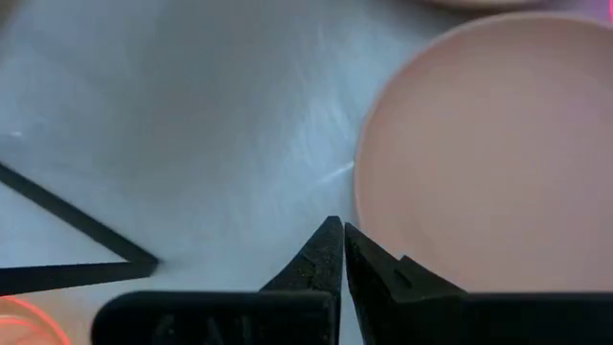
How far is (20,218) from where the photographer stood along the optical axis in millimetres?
208

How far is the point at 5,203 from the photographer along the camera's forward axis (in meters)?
0.212

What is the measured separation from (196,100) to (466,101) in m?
0.177

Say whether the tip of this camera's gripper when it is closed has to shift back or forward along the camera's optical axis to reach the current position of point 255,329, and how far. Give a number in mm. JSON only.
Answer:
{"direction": "back", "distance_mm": 73}

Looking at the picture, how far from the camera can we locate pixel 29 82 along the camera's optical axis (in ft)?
0.755

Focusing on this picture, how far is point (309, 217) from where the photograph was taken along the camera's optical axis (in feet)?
0.623

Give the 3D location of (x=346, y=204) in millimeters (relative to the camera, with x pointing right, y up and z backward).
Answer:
(23, -18, -189)

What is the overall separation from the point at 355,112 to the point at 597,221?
148 mm

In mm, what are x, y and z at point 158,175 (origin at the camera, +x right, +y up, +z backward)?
(-99, -1, -205)

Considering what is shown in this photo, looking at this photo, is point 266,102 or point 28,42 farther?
point 28,42

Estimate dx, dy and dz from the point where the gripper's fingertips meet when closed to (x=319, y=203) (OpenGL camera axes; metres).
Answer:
(-0.003, 0.000, -0.082)

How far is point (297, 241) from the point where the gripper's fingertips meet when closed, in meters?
0.084

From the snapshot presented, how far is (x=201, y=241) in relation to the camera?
19.4cm

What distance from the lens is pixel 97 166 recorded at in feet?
0.692

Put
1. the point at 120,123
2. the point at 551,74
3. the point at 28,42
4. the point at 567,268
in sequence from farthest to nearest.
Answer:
the point at 28,42 > the point at 120,123 > the point at 551,74 > the point at 567,268

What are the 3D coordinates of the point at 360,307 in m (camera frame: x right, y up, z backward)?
(0.014, -0.035, -0.082)

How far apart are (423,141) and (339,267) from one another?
14.3cm

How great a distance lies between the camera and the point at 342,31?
212 millimetres

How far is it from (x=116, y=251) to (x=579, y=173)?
0.283m

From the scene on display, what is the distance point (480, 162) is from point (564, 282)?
7.6 cm

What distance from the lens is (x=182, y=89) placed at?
0.216 m

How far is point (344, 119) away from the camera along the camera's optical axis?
0.654ft

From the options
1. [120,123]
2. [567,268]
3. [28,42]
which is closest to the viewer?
[567,268]

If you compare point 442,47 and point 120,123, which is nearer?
point 442,47

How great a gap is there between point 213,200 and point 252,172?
3.1 cm

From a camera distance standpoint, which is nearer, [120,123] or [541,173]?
[541,173]

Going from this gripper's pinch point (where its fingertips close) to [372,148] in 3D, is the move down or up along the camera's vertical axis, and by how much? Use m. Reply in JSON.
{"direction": "up", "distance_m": 0.035}
